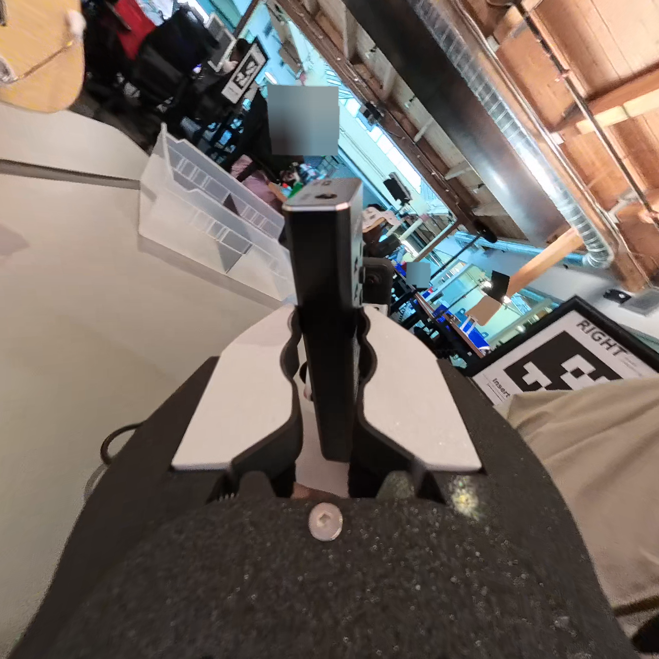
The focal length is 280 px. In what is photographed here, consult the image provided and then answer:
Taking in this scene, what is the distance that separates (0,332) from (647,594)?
0.58 m

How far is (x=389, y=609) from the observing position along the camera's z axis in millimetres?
40

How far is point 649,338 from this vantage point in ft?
11.22

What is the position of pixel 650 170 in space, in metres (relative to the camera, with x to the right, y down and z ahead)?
(3.528, -1.754, 3.041)

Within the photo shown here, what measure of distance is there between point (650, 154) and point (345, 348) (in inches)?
187.33

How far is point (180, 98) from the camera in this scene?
7.982ft

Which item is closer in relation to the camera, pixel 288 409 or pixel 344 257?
pixel 288 409

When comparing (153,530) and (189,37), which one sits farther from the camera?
(189,37)

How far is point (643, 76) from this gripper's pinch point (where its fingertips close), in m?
4.27

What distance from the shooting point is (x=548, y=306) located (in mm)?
4873

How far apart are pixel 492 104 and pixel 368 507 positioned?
413.9cm

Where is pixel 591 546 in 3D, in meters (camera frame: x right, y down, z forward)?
(0.280, 0.232, 0.295)

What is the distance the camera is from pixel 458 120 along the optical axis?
3.43 m

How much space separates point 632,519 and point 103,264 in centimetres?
62.0

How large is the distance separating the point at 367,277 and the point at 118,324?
246 millimetres

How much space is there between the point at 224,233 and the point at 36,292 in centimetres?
23.7

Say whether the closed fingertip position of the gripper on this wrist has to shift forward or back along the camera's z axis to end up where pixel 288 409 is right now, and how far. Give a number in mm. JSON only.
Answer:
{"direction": "back", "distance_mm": 69}

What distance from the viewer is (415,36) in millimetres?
3131

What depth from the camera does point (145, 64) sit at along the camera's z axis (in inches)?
78.98

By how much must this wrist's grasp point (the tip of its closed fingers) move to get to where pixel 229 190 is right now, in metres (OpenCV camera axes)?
(-0.201, -0.272, 0.417)

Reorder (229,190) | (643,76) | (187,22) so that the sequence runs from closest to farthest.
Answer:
(229,190) → (187,22) → (643,76)

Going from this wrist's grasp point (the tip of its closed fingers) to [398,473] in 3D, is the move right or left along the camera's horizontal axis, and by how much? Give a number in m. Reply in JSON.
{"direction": "right", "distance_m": 0.016}

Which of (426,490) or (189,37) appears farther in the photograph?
(189,37)

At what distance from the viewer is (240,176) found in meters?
1.83

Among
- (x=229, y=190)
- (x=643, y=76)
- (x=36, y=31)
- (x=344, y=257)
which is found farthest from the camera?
(x=643, y=76)

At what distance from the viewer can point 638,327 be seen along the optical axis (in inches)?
139.64

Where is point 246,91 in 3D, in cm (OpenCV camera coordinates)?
(-45.2, -130.5, 151.3)
